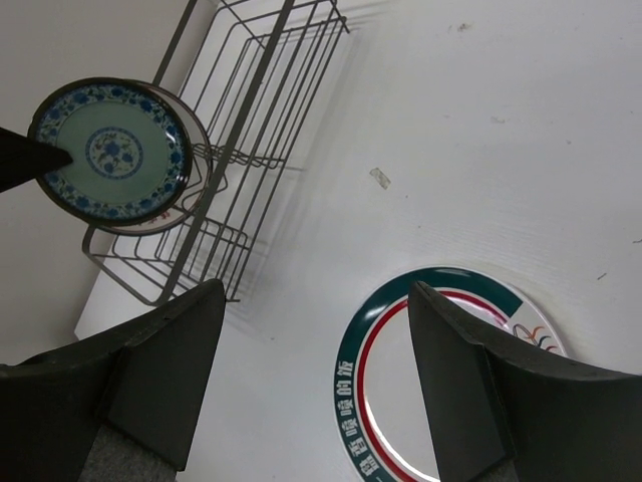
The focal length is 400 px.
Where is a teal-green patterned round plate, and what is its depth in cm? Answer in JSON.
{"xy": [125, 140], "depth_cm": 40.6}
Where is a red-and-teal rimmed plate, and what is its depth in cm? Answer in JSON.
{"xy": [379, 411], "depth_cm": 30.9}
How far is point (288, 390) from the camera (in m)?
0.377
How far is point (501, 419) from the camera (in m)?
0.068
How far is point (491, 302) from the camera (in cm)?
27.9
